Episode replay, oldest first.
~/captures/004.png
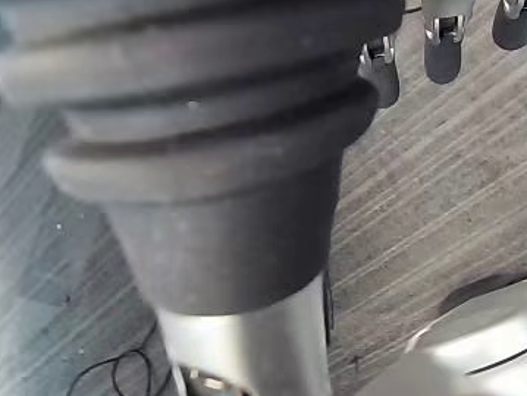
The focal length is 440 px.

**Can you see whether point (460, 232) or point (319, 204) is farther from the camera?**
Point (460, 232)

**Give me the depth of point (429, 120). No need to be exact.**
Roughly 24 inches

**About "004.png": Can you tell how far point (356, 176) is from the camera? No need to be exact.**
Roughly 27 inches

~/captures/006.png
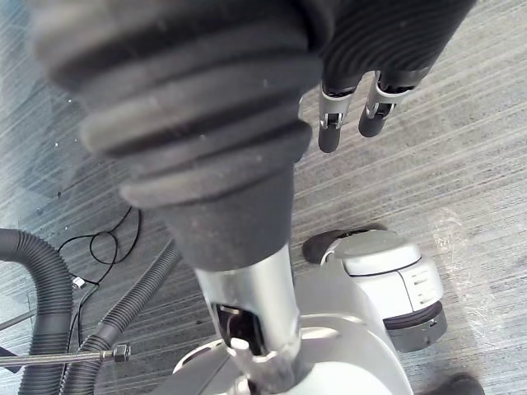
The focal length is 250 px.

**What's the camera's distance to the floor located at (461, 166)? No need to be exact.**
Roughly 20 inches

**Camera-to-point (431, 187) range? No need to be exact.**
Roughly 20 inches

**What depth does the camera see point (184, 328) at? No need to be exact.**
Roughly 26 inches

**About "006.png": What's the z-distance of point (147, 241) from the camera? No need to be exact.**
Roughly 28 inches

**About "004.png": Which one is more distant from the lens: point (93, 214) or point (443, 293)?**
Point (93, 214)

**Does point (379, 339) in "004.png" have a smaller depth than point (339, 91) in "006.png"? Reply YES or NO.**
NO

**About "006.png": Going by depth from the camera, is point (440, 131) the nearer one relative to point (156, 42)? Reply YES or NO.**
NO

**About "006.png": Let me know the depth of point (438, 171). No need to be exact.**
Roughly 20 inches

